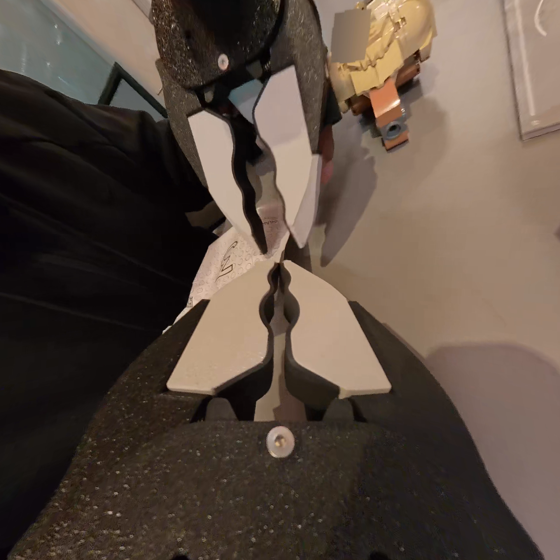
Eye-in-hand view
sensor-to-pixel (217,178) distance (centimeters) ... 14.9
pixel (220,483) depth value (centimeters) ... 4.4
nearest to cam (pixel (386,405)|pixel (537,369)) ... pixel (386,405)
